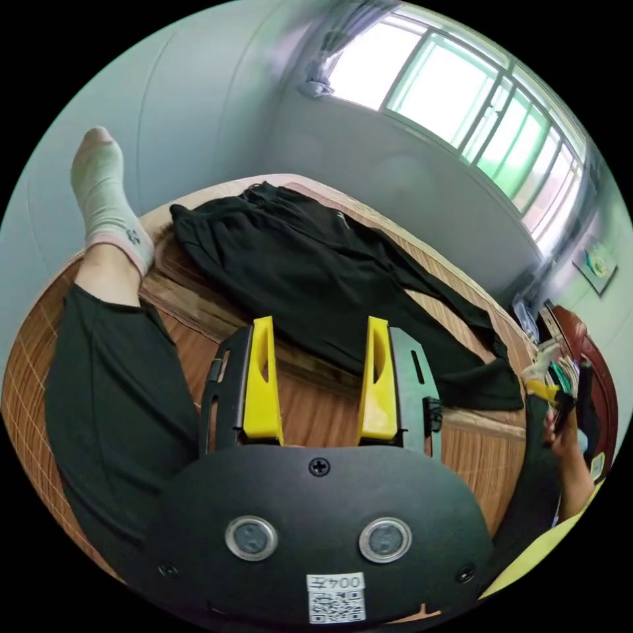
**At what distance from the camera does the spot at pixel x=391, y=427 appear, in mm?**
62 mm, roughly.

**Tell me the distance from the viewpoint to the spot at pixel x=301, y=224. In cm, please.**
Maybe 37.0 cm.

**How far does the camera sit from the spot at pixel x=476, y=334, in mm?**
439 mm, roughly.

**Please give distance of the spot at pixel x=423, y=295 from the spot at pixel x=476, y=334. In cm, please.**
Just about 22.9 cm.

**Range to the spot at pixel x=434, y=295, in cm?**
45.4 cm, roughly.

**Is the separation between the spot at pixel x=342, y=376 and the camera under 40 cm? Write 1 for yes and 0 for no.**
1

